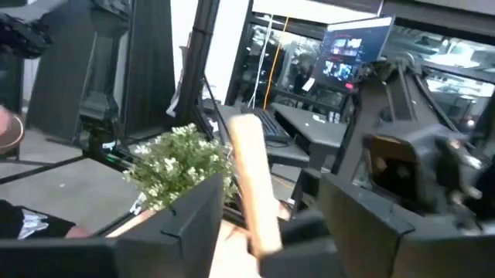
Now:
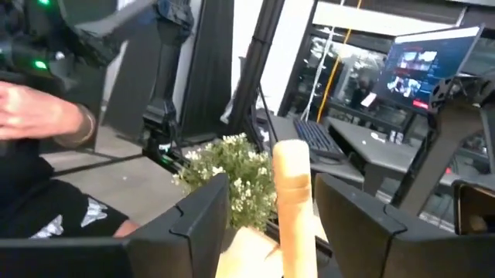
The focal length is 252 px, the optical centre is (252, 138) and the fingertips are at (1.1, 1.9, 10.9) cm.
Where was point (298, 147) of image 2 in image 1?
[252, 122]
